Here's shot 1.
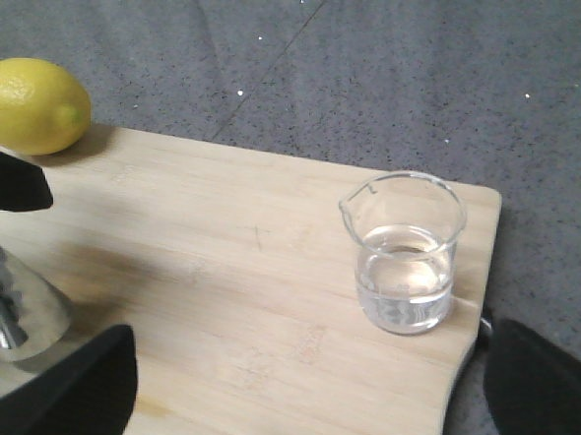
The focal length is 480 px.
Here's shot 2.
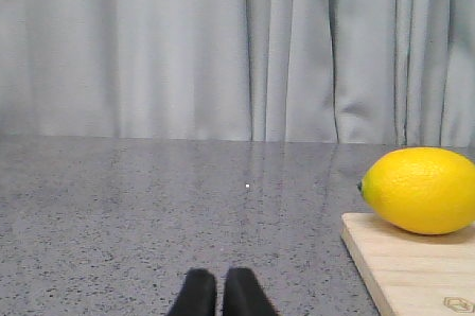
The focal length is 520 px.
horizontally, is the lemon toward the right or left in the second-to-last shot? left
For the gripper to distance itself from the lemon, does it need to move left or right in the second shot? left
